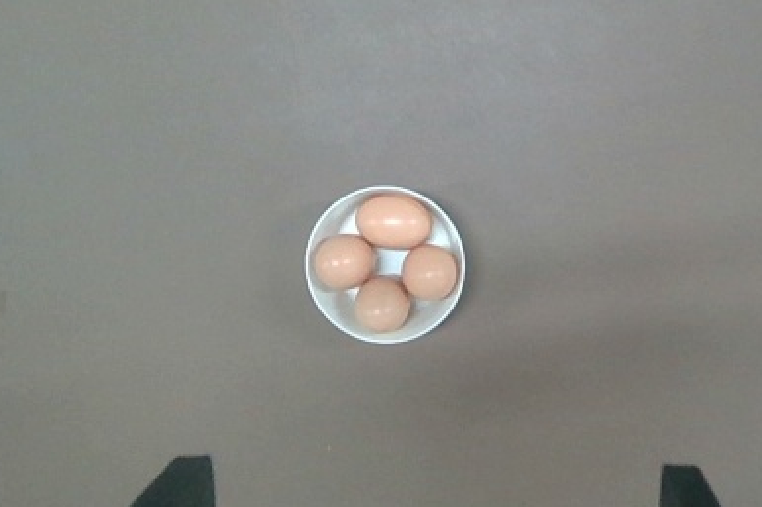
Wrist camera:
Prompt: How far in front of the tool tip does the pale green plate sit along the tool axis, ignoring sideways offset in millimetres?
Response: There isn't a pale green plate in this view.

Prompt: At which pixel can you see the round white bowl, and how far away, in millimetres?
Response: column 328, row 299, 579 mm

